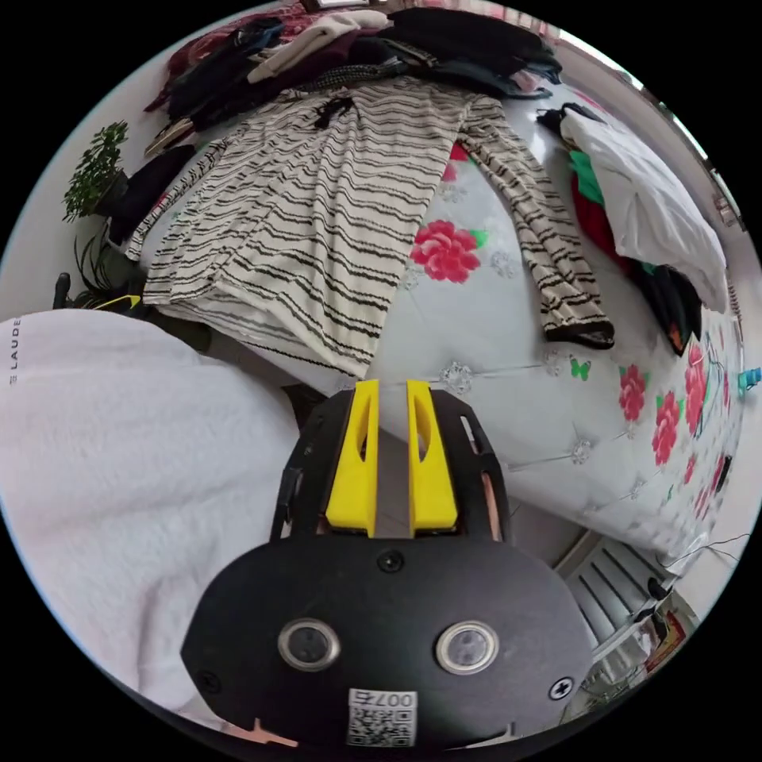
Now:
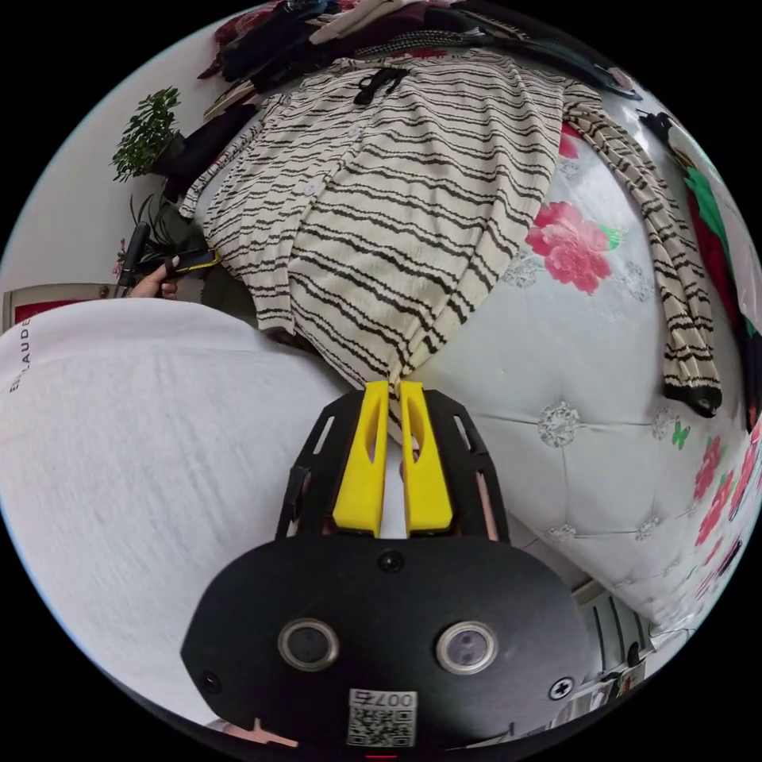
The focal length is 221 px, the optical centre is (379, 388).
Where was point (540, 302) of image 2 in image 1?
[424, 297]
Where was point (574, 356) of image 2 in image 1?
[456, 329]
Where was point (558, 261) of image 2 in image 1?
[434, 266]
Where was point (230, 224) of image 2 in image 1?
[181, 266]
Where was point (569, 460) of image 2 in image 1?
[474, 404]
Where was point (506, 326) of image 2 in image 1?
[401, 318]
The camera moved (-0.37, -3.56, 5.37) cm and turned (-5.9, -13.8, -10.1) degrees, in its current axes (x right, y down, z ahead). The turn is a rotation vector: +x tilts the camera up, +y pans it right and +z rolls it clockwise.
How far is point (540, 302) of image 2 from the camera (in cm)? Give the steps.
In image 1: (424, 297)
Lens distortion: too large to triangulate
Depth ≈ 11.8 cm
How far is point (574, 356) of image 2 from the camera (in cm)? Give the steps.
In image 1: (456, 329)
Lens distortion: too large to triangulate
Depth ≈ 11.3 cm
